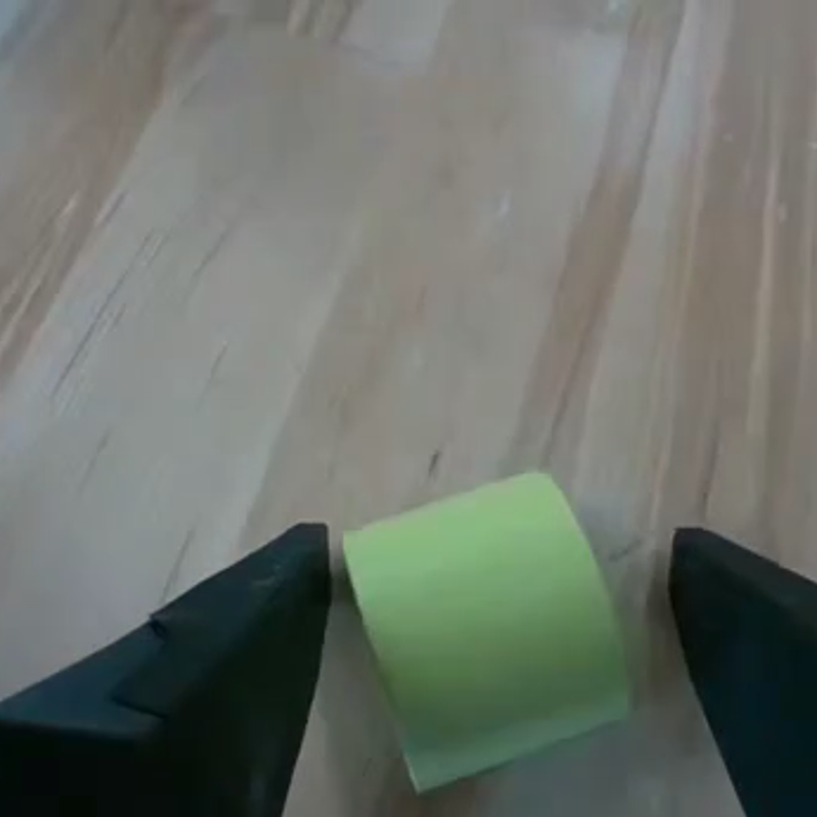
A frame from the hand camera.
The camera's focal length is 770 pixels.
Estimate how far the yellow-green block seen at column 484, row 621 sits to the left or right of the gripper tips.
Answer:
0.5 cm to the left
